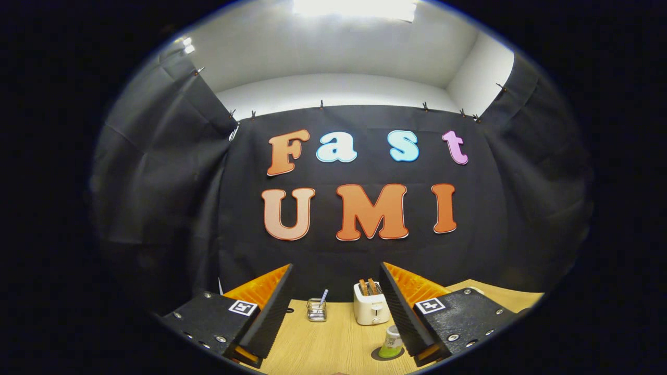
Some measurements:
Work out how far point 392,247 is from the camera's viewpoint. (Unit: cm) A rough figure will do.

74

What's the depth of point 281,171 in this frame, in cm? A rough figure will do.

90

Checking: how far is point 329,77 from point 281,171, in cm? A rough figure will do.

151

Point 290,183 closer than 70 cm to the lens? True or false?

False.

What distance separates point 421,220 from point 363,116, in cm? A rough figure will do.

82

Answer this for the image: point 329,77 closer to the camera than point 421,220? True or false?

False.

